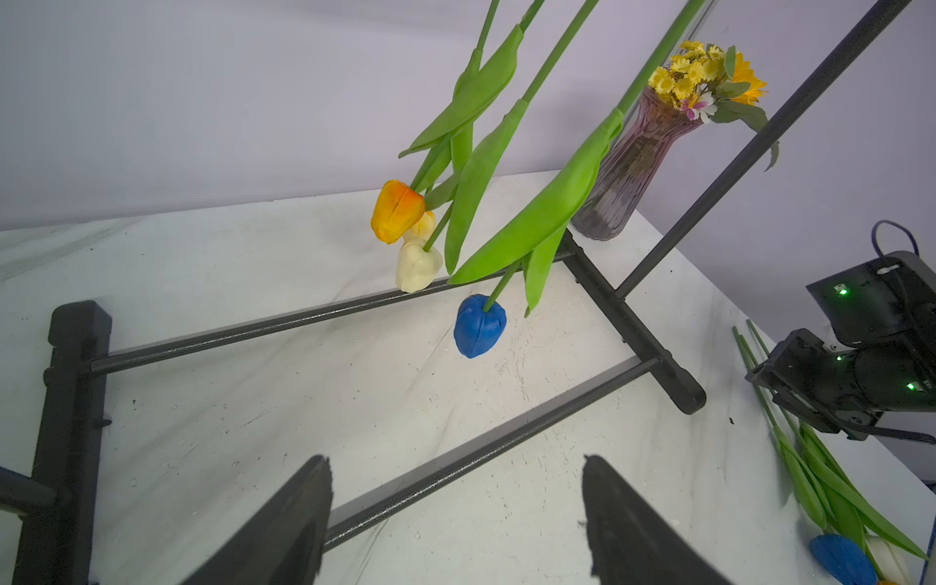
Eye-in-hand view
Query: relative position of the orange tulip at <401, 204> wrt fingertips in gripper coords
Result: left: 1.6 inches; up: 1.4 inches; forward: 6.4 inches
